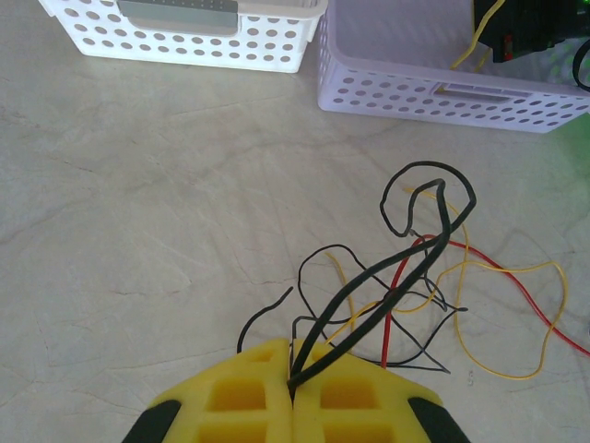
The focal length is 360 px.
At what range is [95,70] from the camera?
12.24 inches

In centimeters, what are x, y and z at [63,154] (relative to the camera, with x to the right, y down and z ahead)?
(-18.3, -5.5, 28.9)

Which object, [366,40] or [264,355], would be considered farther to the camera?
[366,40]

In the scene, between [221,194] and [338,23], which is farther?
[338,23]

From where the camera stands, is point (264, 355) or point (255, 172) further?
point (255, 172)

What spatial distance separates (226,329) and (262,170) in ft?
0.436

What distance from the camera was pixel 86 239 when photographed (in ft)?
0.904

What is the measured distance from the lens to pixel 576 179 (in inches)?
13.90

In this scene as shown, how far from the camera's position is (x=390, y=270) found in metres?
0.303

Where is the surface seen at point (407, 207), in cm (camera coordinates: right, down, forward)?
(10.4, -1.4, 32.0)

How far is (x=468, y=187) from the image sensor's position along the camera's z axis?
329mm

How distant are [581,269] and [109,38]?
1.494ft

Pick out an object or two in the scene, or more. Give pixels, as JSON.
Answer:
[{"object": "red cable", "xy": [386, 334]}, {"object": "black cable", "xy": [406, 268]}]

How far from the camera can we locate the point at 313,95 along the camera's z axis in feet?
1.099

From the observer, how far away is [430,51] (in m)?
0.364

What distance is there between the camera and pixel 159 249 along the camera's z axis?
11.08 inches

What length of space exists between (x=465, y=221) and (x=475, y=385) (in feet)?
0.450

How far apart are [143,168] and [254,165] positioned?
3.60 inches
